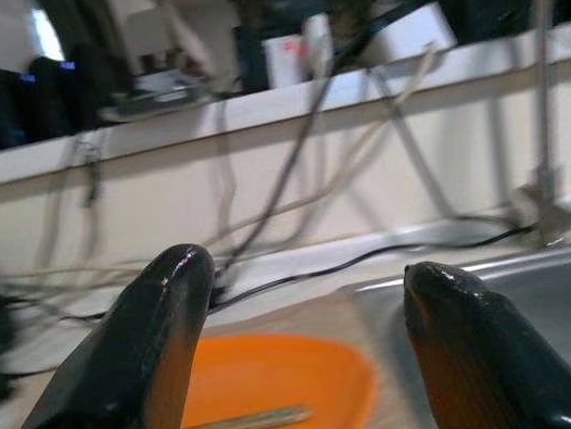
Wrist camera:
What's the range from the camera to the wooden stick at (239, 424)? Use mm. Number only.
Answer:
303
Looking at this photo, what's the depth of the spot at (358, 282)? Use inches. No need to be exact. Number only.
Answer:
20
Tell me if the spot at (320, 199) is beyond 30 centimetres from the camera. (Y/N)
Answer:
Y
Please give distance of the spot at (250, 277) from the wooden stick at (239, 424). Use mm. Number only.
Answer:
281
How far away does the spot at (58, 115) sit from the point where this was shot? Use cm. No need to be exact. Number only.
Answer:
57
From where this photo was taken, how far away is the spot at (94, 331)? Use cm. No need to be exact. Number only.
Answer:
7
